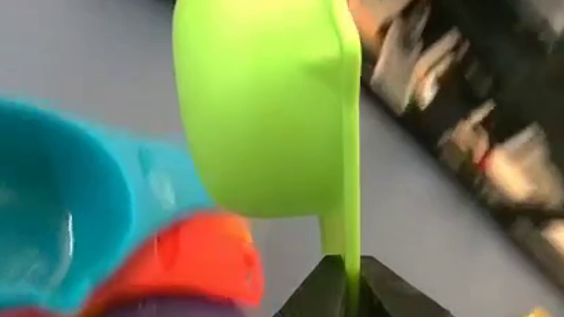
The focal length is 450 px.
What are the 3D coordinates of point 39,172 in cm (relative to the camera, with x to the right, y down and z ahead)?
(-7.0, 0.4, 13.4)

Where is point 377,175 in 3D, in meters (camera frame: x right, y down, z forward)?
(0.082, 0.014, 0.381)

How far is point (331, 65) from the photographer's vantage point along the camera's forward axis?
0.084 metres

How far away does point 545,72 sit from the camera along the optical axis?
0.685 feet

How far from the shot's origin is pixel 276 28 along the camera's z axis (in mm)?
87

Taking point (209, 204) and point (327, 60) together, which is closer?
point (327, 60)

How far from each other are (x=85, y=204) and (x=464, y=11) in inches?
7.70

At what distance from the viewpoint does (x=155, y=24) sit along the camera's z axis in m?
0.301

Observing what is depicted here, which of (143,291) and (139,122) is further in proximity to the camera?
(139,122)

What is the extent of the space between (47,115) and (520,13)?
0.670ft

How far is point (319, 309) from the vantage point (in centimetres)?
7.3

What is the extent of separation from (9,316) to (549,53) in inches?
9.18

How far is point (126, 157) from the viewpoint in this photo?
140mm

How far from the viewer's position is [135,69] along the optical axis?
26.9 centimetres

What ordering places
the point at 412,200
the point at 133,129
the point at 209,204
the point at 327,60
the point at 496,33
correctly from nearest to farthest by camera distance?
1. the point at 327,60
2. the point at 209,204
3. the point at 496,33
4. the point at 133,129
5. the point at 412,200

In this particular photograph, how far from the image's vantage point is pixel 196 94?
94 millimetres

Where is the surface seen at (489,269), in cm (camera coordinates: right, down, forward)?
(20.7, 11.0, 42.6)

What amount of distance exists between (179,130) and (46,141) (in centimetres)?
13.6

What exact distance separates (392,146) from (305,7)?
0.355 m

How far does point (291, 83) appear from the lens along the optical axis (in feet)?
0.285

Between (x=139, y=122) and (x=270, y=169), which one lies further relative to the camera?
(x=139, y=122)

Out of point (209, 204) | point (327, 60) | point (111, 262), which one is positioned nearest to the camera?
point (327, 60)

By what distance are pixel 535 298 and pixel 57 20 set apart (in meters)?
0.499
